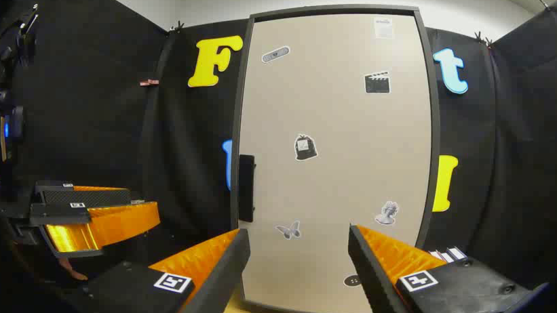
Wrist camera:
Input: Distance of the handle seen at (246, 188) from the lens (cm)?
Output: about 40.2 cm
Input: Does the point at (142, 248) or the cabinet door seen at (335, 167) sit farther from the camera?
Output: the point at (142, 248)
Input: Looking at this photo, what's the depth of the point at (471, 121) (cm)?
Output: about 68.9 cm
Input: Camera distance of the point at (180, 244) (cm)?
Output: about 101.6 cm
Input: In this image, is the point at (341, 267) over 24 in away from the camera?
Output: no
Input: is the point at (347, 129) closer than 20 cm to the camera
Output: no
